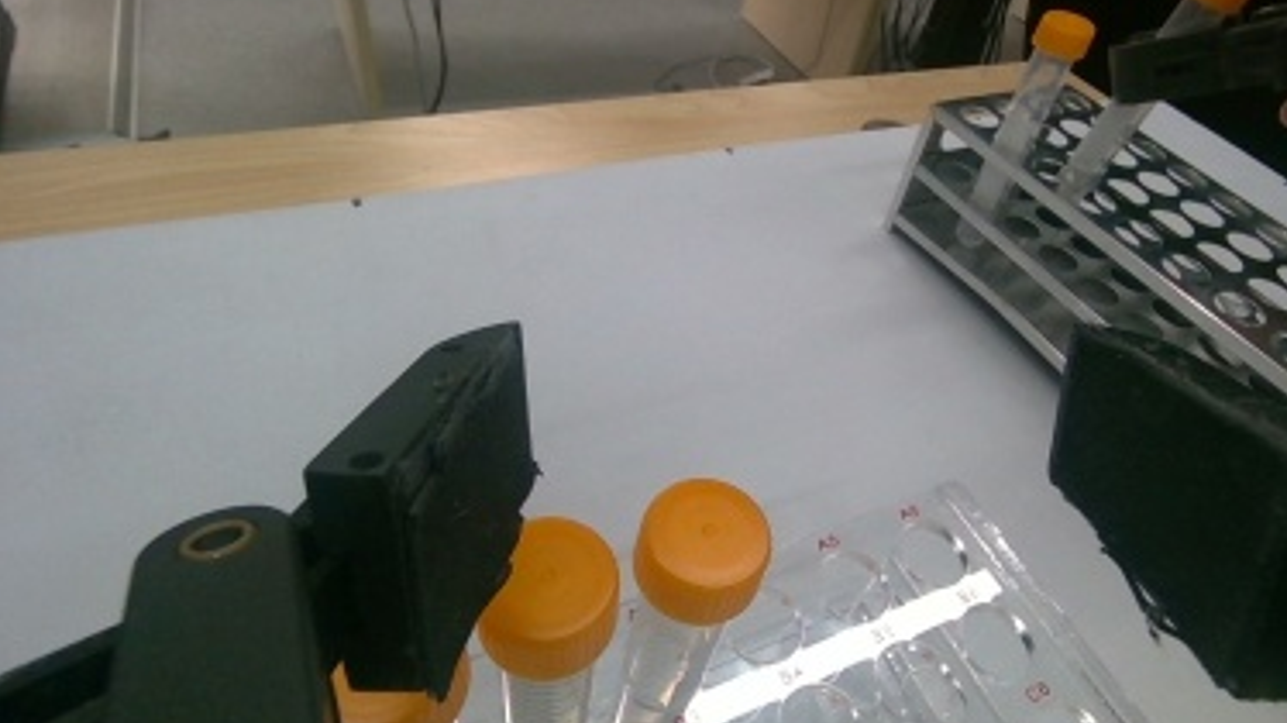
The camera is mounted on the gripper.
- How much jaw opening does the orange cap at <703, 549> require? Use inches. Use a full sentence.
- The span of the orange cap at <703, 549> from edge to edge is 0.8 inches.
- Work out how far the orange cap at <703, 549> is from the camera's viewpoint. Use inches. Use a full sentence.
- The distance from the camera to the orange cap at <703, 549> comes out to 4.4 inches.
